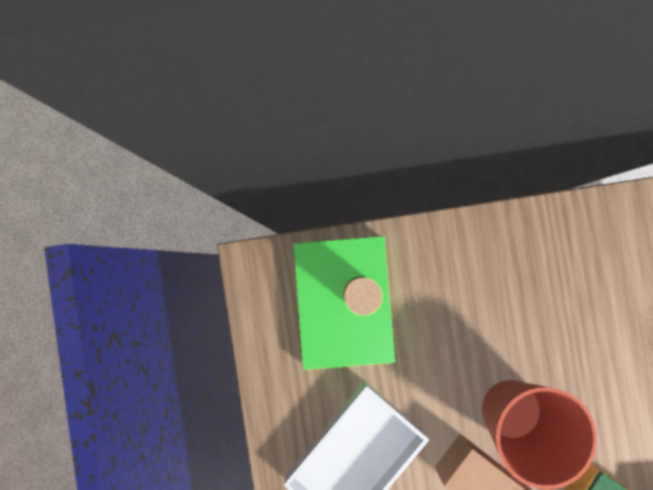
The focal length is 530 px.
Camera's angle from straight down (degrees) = 2 degrees
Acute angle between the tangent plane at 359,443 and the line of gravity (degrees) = 90 degrees
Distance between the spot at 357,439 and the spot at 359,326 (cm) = 12.4 centimetres
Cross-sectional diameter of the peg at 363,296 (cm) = 3.5 centimetres
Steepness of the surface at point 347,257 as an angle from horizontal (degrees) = 0 degrees
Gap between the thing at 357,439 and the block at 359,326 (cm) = 2.1 centimetres
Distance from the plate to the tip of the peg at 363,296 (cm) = 5.6 centimetres
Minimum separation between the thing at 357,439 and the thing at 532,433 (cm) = 6.0 centimetres
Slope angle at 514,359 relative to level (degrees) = 0 degrees
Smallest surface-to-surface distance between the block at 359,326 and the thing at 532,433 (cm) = 10.2 centimetres
